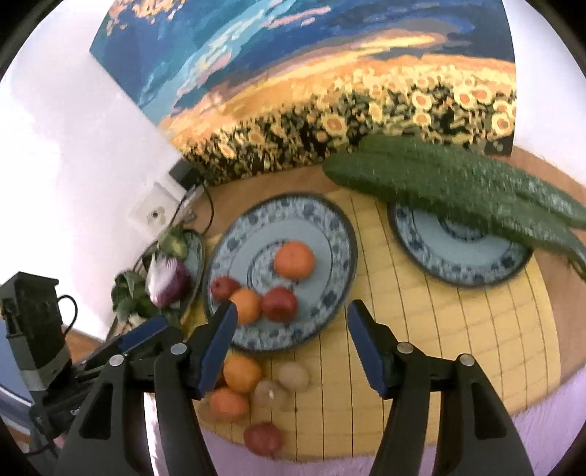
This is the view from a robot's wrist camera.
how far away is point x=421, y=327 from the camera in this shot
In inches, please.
Around 5.6 in.
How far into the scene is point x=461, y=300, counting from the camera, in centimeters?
Around 13.5 cm.
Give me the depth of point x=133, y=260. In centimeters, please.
Around 38.9 cm.
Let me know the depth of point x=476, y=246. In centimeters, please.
Around 14.1 cm.
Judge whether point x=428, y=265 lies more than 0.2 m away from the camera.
No.
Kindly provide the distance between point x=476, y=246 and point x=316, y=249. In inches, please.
Around 5.9 in.
